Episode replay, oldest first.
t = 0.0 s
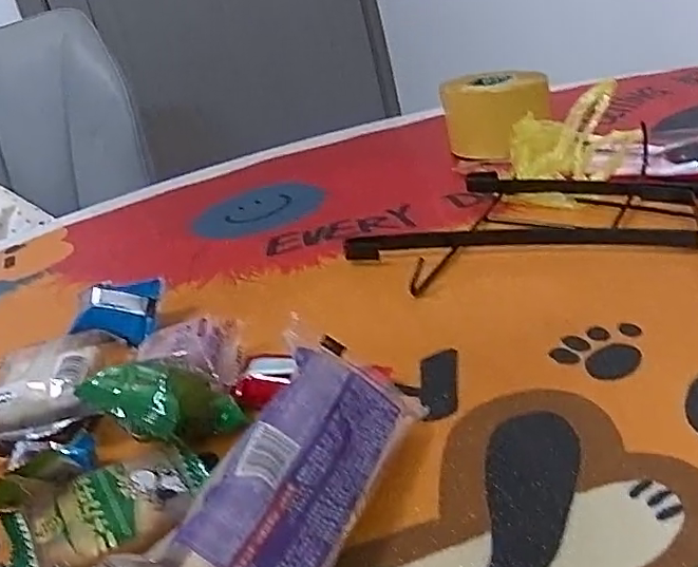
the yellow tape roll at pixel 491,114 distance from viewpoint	549 mm
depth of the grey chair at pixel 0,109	1120 mm
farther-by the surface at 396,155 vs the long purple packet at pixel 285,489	377 mm
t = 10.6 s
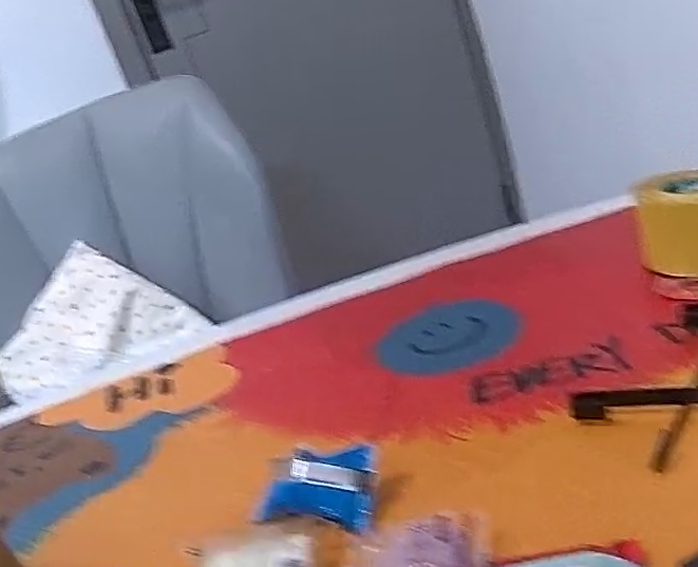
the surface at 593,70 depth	1443 mm
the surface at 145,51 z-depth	1883 mm
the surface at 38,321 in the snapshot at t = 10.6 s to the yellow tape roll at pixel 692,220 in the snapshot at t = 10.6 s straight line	887 mm
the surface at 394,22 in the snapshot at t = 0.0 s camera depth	1992 mm
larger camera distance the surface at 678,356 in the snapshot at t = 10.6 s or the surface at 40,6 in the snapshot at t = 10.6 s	the surface at 40,6 in the snapshot at t = 10.6 s
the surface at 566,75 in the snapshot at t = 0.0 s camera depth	1242 mm
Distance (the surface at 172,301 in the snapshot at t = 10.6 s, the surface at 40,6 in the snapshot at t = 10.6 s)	1130 mm
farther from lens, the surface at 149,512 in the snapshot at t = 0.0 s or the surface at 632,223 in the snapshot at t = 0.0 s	the surface at 632,223 in the snapshot at t = 0.0 s
